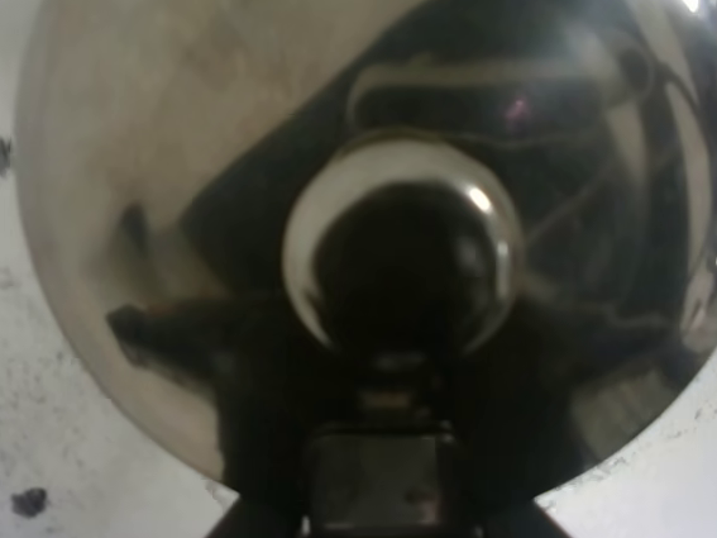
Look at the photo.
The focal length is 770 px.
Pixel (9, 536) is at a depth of 23 cm.
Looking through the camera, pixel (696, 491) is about 21 cm away.
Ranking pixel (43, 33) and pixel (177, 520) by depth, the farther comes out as pixel (177, 520).
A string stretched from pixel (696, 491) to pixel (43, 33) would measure 20 cm.
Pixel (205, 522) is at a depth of 22 cm.
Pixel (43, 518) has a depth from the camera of 22 cm.
